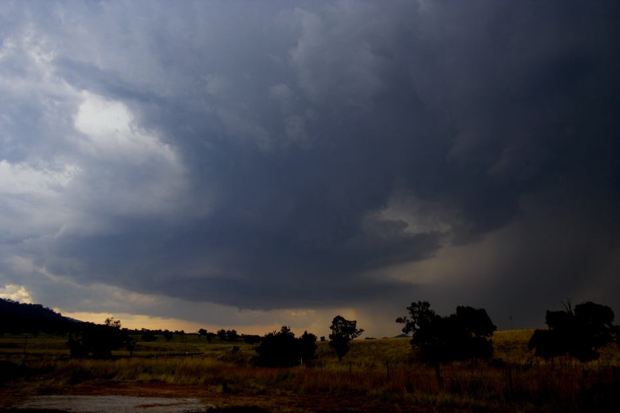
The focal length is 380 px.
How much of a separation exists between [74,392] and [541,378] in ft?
82.2

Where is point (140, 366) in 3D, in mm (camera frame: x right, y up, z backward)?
(-15714, -14882, -34938)

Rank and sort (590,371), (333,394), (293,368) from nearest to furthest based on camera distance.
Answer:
(590,371) → (333,394) → (293,368)

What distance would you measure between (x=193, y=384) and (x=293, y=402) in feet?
47.1

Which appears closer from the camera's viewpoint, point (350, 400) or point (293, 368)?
point (350, 400)

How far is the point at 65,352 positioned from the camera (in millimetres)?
70188

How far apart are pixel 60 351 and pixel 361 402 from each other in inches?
3037

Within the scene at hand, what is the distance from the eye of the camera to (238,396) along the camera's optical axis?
68.6 ft

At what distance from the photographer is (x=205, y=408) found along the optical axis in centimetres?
1520

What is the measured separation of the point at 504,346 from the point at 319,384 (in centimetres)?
4746

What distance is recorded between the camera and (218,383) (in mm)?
28531

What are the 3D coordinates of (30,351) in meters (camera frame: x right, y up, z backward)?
(-52.60, -27.36, -71.00)

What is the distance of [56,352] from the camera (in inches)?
2766

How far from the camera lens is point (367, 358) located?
66875 mm

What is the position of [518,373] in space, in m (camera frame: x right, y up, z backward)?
(10.77, -8.62, -19.44)

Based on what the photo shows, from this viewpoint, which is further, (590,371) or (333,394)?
(333,394)

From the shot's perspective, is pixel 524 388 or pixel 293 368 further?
pixel 293 368

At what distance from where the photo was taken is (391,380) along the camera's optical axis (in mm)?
22641

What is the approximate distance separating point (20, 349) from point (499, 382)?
289 feet

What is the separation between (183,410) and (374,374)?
14718 mm

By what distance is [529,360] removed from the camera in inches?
1576

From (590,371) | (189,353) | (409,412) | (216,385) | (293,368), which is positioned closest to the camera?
(409,412)

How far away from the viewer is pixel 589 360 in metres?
40.7
